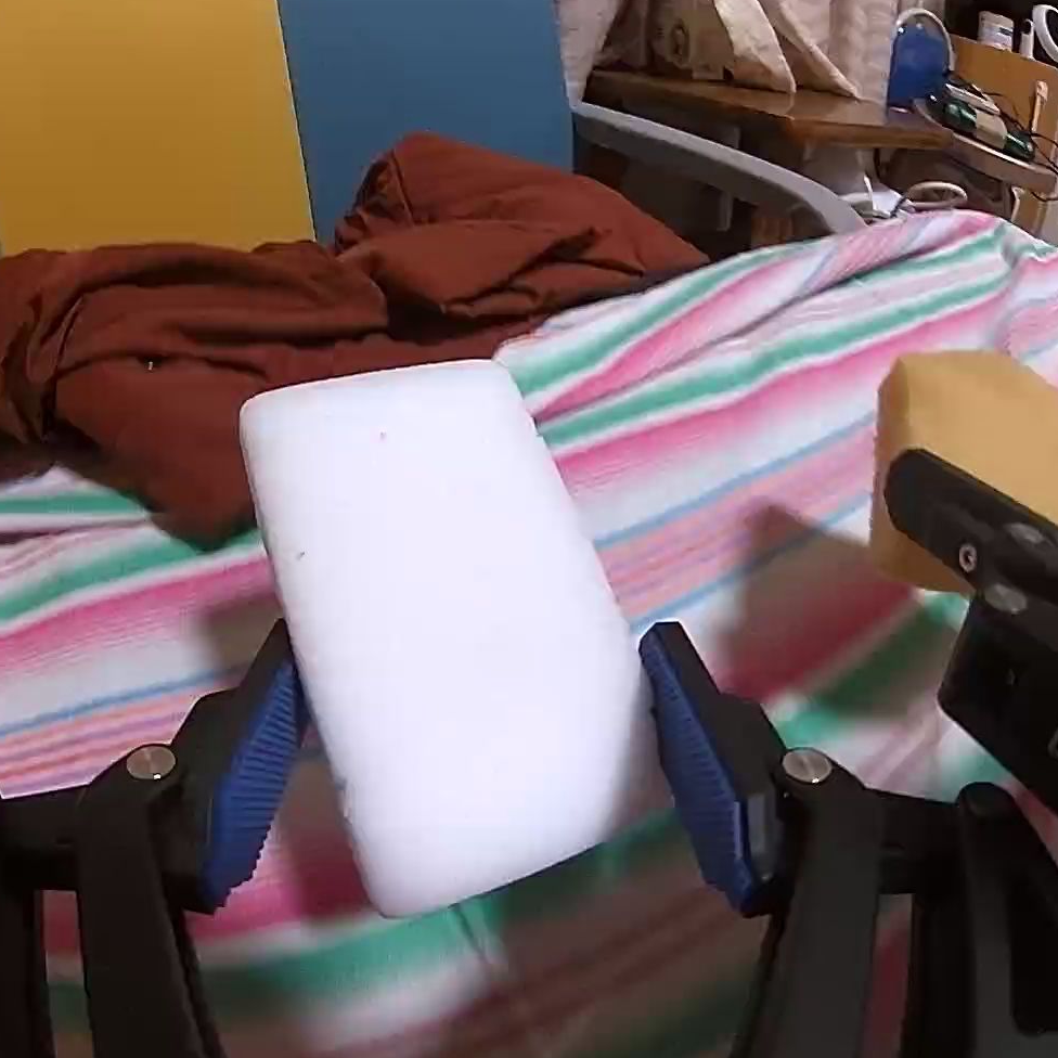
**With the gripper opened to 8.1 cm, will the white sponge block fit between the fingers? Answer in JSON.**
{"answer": true}

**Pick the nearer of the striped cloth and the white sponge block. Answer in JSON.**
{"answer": "white sponge block"}

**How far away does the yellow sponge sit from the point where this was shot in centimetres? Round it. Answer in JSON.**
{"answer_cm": 13}

